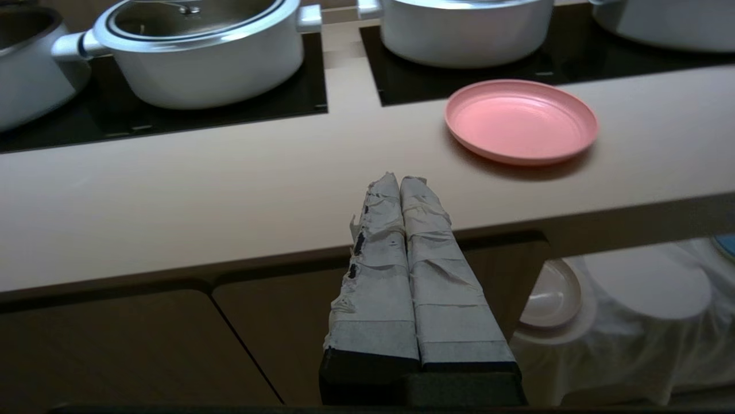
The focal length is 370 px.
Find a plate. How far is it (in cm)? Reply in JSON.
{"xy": [521, 119], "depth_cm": 54.0}
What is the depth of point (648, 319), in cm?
75.6
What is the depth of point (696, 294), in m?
0.782
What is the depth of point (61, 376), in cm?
52.2
